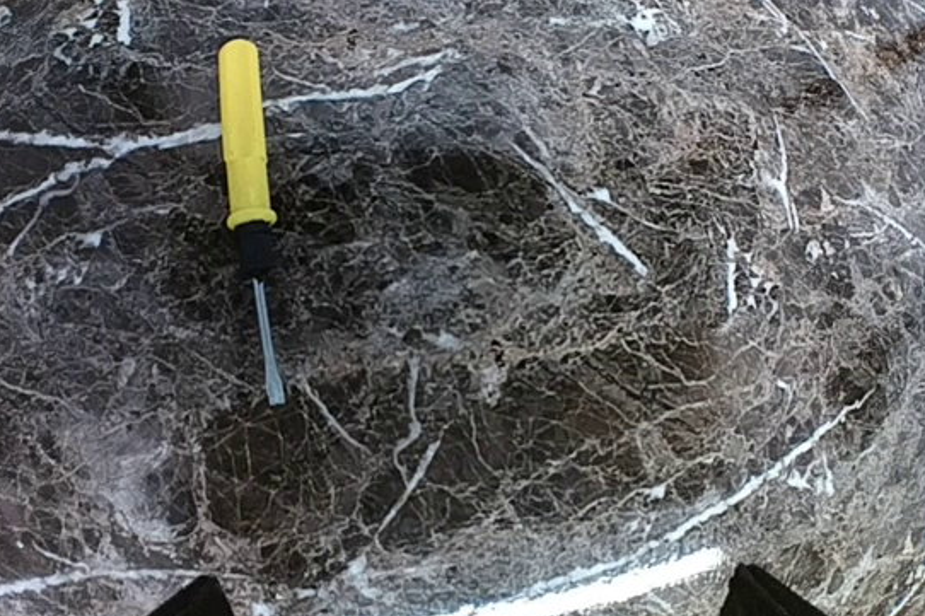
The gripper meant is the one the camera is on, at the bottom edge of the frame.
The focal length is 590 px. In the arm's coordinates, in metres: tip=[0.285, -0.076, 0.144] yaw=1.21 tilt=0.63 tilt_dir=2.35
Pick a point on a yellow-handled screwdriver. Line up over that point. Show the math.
Yellow-handled screwdriver: at (251, 215)
Going straight down, the gripper lands at: (377, 491)
Gap right in the picture ~ -0.051 m
Gap up in the picture ~ 0.103 m
Picture right, in the arm's axes = (cos(yaw), sin(yaw)) = (cos(1.21), sin(1.21)) = (0.353, 0.936)
Picture up, in the arm's axes = (-sin(yaw), cos(yaw)) = (-0.936, 0.353)
Move = gap right * picture right + gap up * picture up = -0.051 * (0.353, 0.936) + 0.103 * (-0.936, 0.353) = (-0.114, -0.011) m
New position = tip + move = (0.285, -0.076) + (-0.114, -0.011) = (0.171, -0.087) m
Length of the move = sqrt((-0.114)**2 + (-0.011)**2) = 0.115 m
Already lined up (within 0.02 m)? 0.115 >= 0.02, so no
